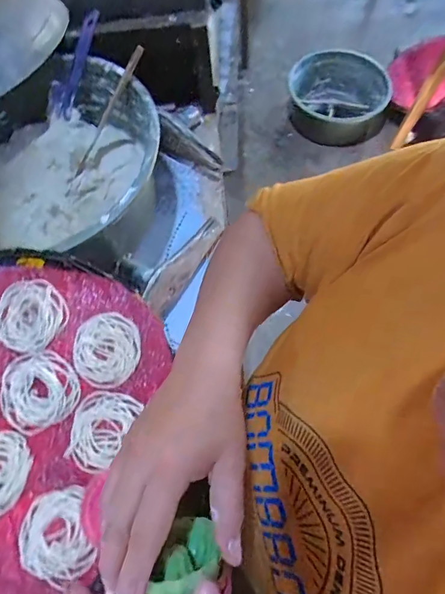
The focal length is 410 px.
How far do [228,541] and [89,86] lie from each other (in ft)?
2.551

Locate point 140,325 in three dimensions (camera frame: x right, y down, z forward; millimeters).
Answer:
(-85, 29, 423)

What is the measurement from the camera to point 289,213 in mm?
337

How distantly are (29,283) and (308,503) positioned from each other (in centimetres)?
35.1

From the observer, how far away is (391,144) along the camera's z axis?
5.450ft

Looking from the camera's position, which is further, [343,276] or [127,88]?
[127,88]

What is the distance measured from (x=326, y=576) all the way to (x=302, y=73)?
6.124 ft

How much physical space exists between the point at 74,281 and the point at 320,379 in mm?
294

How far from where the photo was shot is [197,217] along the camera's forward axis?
76.8 cm

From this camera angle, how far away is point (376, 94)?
5.387ft

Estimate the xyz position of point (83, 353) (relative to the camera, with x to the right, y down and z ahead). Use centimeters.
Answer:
(-13.9, 5.7, 41.0)

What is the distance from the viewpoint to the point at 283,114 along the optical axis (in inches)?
66.80

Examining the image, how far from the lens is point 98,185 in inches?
29.47

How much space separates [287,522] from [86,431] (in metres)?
0.199

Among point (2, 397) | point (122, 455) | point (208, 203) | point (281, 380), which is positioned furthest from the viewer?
point (208, 203)

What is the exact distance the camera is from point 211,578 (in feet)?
0.741

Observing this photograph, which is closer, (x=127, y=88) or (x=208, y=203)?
(x=127, y=88)

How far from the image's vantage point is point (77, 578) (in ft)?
1.118

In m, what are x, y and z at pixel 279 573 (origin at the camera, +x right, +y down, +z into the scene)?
(0.041, 0.199, 0.296)

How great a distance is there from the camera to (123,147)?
770 mm

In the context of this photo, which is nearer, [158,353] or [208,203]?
[158,353]

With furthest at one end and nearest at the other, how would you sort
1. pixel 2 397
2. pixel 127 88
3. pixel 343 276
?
pixel 127 88
pixel 2 397
pixel 343 276

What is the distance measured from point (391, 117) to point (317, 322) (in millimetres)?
1532
